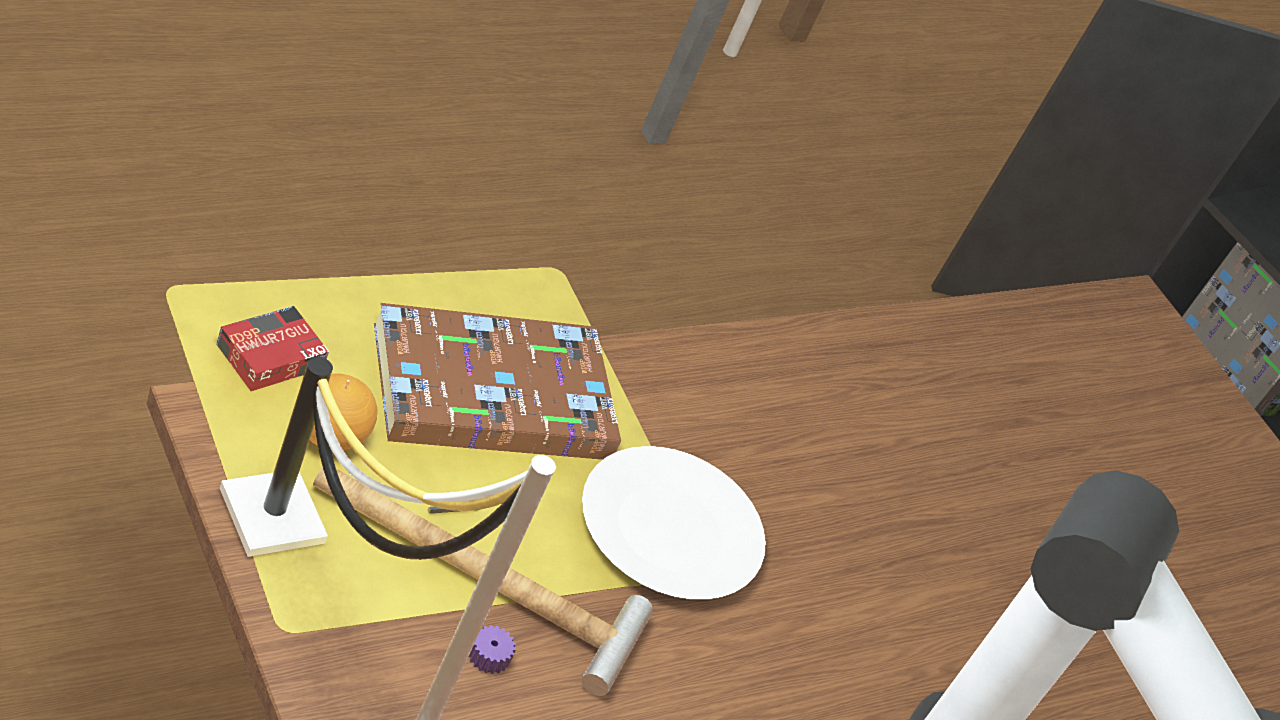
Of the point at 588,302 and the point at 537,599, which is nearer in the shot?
the point at 537,599

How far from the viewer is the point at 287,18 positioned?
10.882ft

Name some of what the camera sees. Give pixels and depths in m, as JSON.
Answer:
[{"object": "hammer", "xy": [514, 585], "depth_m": 1.792}, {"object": "plate", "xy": [673, 522], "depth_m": 1.939}]

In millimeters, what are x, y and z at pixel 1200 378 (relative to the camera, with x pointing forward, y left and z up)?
(2414, -695, -23)

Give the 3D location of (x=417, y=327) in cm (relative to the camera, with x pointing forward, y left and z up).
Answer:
(197.1, 22.5, 3.3)

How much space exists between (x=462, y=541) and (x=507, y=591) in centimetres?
36.1

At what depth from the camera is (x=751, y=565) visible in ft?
6.29

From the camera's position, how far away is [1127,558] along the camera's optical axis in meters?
1.44

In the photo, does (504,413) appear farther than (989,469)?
No

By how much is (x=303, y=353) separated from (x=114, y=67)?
136.4cm

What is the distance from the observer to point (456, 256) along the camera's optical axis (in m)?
3.04

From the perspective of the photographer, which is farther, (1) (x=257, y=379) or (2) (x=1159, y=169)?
(2) (x=1159, y=169)

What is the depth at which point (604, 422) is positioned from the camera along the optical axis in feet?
6.45

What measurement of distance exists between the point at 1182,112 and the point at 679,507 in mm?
1537

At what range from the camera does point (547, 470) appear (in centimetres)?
133.1

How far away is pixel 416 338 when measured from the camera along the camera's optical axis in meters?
1.96

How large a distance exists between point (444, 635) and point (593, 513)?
0.710 ft

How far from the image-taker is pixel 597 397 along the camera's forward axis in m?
1.99
